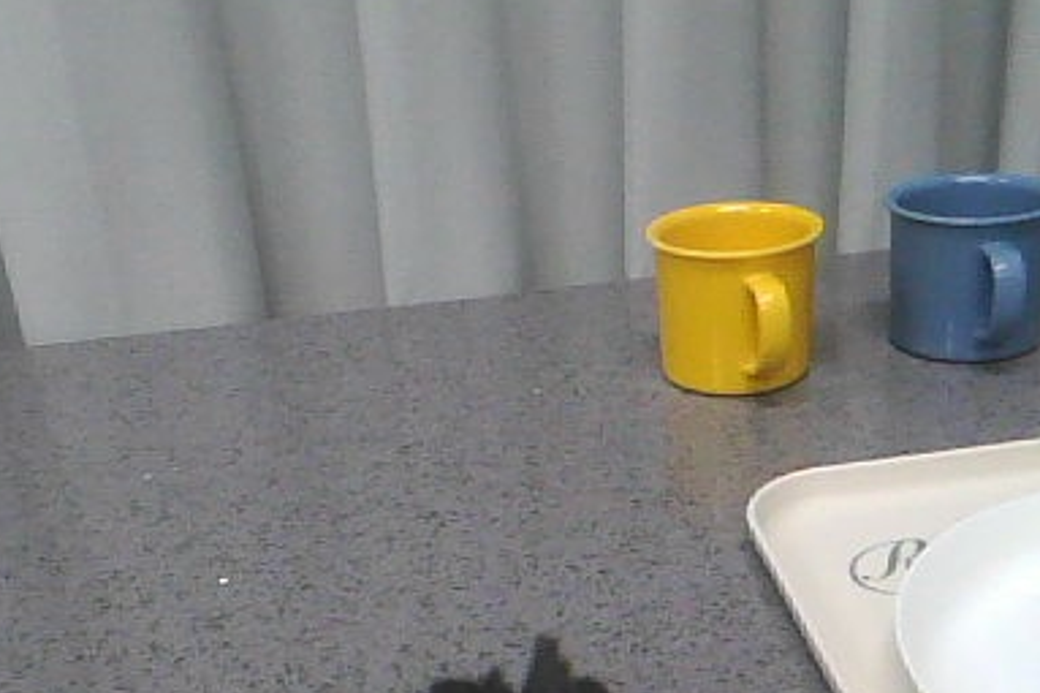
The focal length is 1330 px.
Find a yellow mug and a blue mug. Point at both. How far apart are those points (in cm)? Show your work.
Yellow mug: pixel (734, 273), depth ≈ 55.2 cm
Blue mug: pixel (970, 235), depth ≈ 56.4 cm
Difference in the image plane ≈ 10.2 cm
Depth difference = 56.4 - 55.2 = 1.2 cm
Distance = sqrt(difference in the image plane^2 + depth difference^2) = sqrt(10.2^2 + 1.2^2) = 10.3 cm
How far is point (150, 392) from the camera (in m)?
0.646
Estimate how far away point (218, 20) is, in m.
0.670
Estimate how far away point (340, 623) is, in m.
0.443
